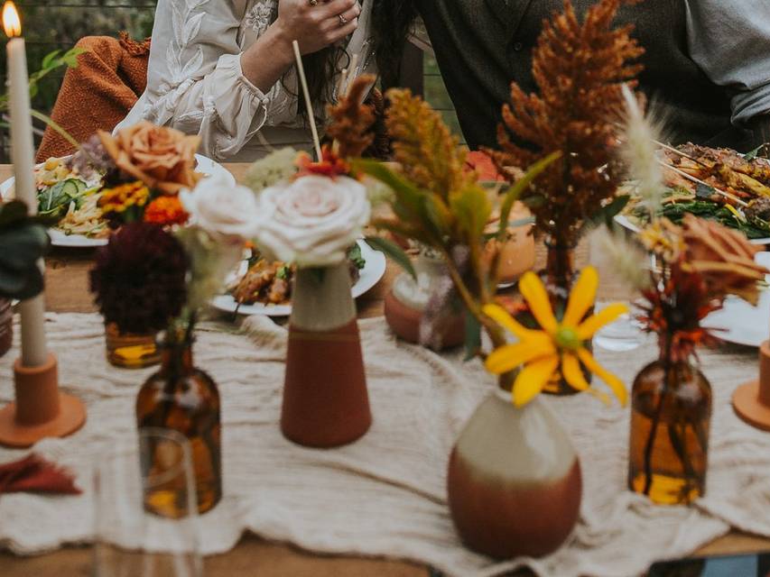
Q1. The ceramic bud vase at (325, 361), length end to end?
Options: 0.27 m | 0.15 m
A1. 0.15 m

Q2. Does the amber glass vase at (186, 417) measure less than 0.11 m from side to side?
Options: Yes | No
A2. Yes

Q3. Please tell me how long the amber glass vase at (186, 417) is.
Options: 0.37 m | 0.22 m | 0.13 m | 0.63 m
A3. 0.13 m

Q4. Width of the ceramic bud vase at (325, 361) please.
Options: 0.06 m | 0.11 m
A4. 0.06 m

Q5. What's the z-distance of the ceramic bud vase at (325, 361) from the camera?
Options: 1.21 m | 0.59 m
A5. 1.21 m

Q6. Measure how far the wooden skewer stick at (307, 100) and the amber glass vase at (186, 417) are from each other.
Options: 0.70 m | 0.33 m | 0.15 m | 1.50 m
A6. 0.33 m

